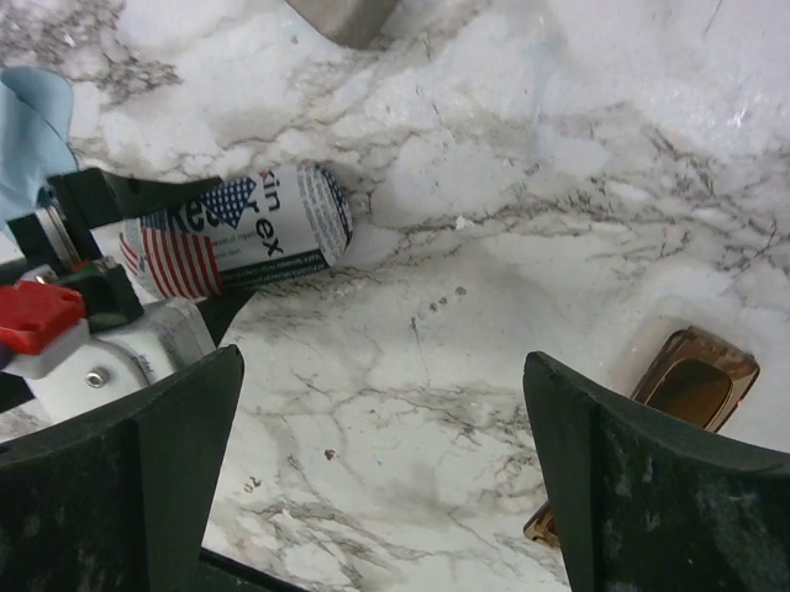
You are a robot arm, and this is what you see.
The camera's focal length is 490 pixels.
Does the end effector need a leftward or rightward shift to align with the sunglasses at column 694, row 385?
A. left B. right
B. right
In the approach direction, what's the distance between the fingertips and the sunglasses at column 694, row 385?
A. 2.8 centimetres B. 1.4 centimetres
A. 2.8 centimetres
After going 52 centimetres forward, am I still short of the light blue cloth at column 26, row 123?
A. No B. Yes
A. No
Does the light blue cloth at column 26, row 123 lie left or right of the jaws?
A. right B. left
B. left
